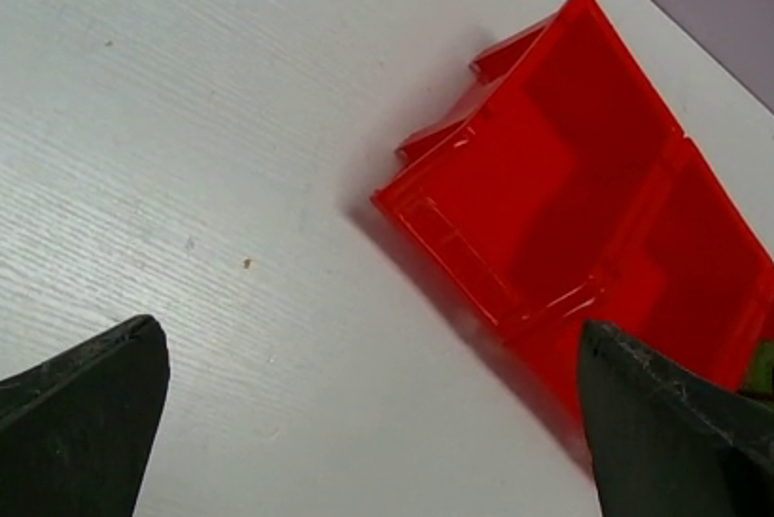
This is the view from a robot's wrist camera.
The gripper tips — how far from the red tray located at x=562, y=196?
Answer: about 15.0 inches
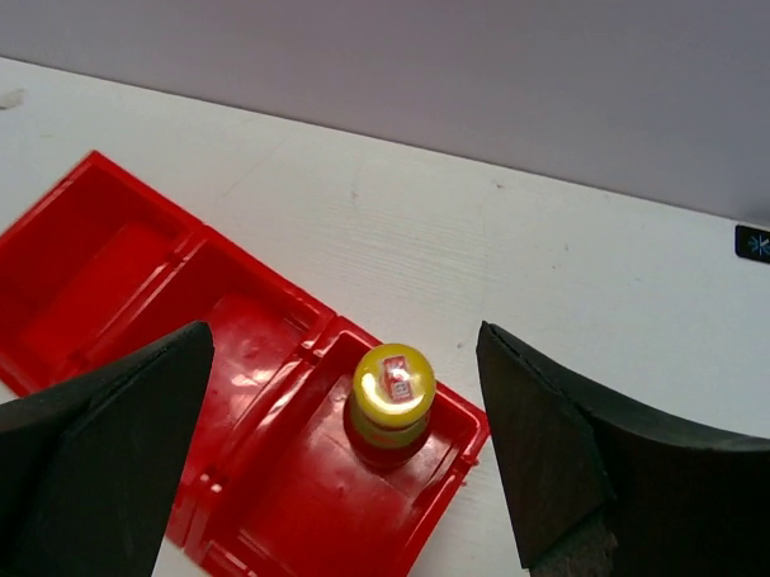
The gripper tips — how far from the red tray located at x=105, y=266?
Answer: about 14.1 inches
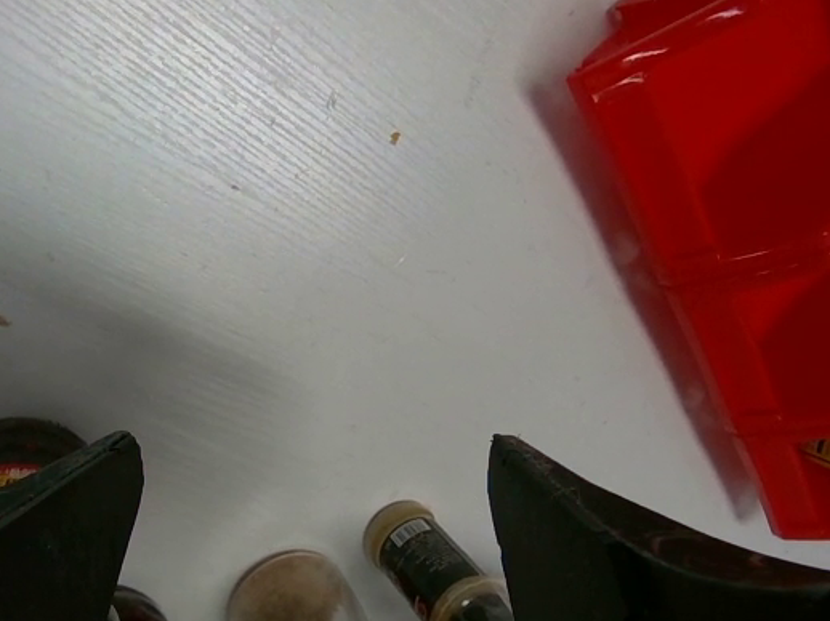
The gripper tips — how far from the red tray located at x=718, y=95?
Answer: about 11.9 inches
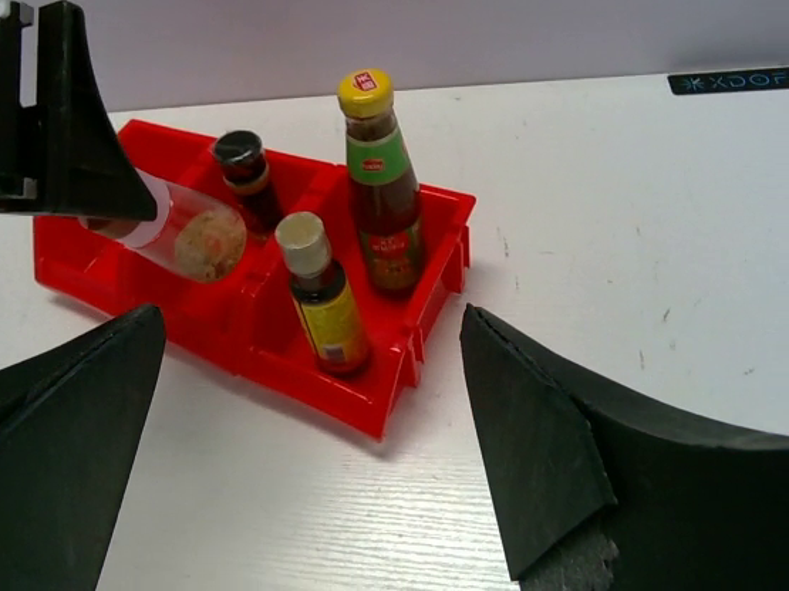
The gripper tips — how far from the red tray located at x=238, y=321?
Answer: about 10.2 inches
